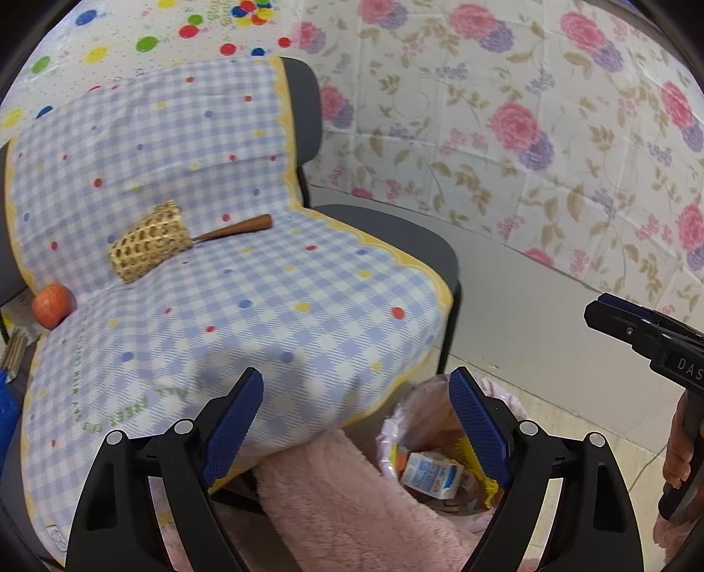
Tell me the distance from the camera to the surface at (574, 324). Answer: 51.6 cm
How far does the surface at (158, 303) lie from the point of view of this shot? Answer: 25.8 cm
Checking: how far is the surface at (486, 331) from my camera right now? Answer: 70.4 cm
Next, the distance between the surface at (548, 111) and the surface at (574, 324). Answer: 50.3 cm
